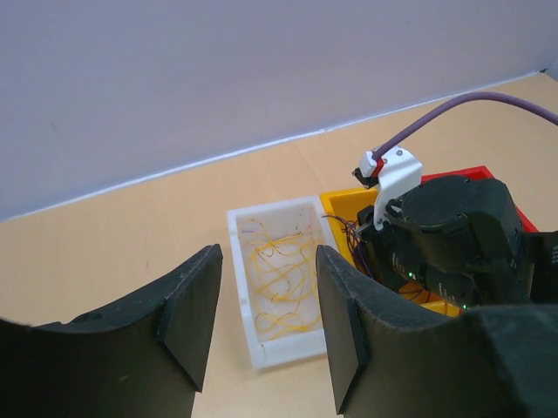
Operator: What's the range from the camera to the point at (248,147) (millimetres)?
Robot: 606 millimetres
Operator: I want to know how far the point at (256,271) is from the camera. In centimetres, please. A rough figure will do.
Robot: 46 centimetres
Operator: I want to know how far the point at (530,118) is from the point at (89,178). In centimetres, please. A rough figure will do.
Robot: 80 centimetres
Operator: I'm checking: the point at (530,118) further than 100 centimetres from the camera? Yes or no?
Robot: No
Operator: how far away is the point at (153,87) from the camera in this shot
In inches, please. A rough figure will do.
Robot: 18 inches
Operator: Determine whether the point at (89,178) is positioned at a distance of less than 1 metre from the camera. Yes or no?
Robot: Yes
